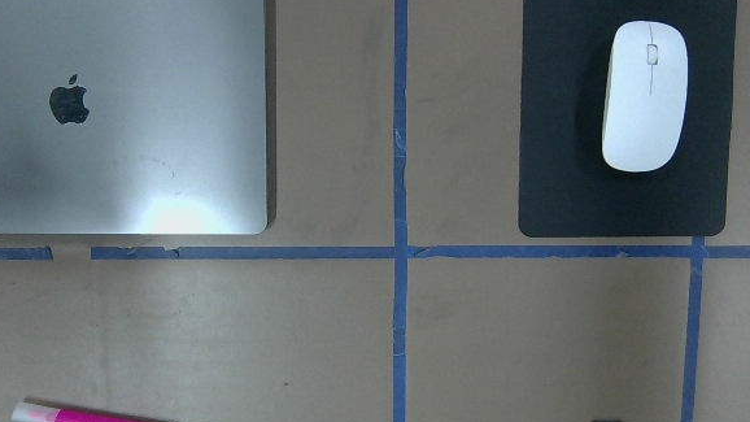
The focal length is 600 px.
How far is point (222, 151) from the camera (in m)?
0.466
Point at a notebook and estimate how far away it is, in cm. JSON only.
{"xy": [103, 77], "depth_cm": 45.9}
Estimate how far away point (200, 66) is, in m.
0.459
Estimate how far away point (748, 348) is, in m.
0.484
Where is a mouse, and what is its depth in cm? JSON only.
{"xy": [645, 103], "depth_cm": 43.9}
